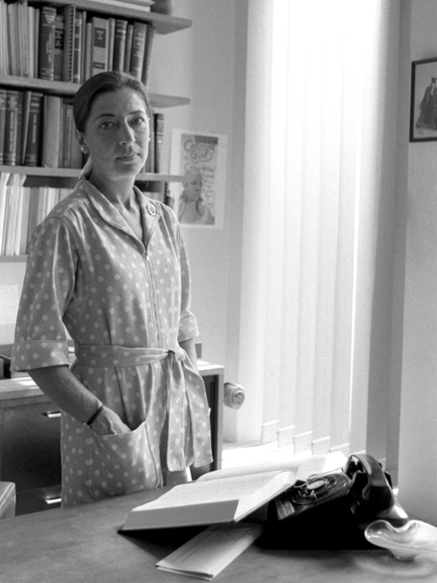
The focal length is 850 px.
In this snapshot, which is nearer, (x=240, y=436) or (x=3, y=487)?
(x=3, y=487)

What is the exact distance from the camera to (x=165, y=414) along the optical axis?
76.2 inches

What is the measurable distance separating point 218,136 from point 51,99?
1.04 meters

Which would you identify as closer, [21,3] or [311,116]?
[21,3]

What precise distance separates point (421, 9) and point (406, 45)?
13.9 inches

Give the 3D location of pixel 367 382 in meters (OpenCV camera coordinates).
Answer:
(0.68, 0.42, 3.90)

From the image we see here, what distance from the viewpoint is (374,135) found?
3.84 metres

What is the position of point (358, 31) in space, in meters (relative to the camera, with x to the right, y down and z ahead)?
(0.62, -1.15, 3.78)

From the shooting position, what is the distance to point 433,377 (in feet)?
11.6

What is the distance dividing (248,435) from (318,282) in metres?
0.81

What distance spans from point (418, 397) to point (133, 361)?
2.01m

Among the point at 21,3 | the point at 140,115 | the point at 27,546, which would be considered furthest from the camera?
the point at 21,3

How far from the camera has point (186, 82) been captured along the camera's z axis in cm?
387

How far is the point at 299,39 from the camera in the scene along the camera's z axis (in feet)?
12.7

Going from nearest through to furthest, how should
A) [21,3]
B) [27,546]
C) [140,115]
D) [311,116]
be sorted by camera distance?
[27,546] → [140,115] → [21,3] → [311,116]

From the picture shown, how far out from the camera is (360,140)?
381 centimetres

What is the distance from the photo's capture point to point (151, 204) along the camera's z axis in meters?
2.04

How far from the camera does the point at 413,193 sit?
11.6 ft

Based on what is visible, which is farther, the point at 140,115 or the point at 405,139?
the point at 405,139

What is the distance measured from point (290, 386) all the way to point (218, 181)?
3.35ft

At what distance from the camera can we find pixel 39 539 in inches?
54.8

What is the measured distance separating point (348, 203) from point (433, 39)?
30.2 inches

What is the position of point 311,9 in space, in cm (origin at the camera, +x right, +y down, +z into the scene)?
(42, -126, 383)
